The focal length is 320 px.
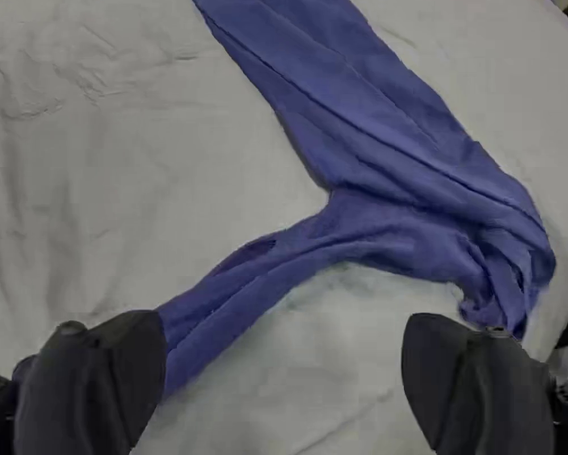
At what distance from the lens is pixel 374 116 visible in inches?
9.73

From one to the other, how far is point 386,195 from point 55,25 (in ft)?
1.339

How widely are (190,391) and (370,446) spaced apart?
0.121 meters

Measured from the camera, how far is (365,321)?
0.212 m

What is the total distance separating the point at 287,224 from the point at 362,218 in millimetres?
53

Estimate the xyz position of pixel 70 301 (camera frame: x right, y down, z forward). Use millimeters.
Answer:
(-142, 56, 186)

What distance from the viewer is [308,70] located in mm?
268

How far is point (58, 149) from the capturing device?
0.219 m

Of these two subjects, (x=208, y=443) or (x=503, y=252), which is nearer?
(x=208, y=443)

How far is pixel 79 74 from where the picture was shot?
0.811 ft

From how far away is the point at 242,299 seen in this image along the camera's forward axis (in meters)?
0.189

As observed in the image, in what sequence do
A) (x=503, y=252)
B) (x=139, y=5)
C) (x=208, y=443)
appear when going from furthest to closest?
(x=139, y=5) > (x=503, y=252) > (x=208, y=443)

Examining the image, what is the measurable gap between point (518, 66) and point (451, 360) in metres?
0.497

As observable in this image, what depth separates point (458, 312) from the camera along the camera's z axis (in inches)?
8.73

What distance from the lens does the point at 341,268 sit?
0.728 ft

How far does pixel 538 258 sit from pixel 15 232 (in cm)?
41.0

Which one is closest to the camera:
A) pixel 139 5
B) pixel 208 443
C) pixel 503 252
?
pixel 208 443

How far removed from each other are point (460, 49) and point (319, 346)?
0.398m

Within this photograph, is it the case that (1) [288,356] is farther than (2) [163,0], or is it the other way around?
(2) [163,0]

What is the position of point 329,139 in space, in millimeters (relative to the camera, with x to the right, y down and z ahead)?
(37, -70, 250)

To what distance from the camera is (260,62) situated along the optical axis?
271 mm

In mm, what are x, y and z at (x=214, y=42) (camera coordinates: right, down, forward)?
(-72, -184, 282)
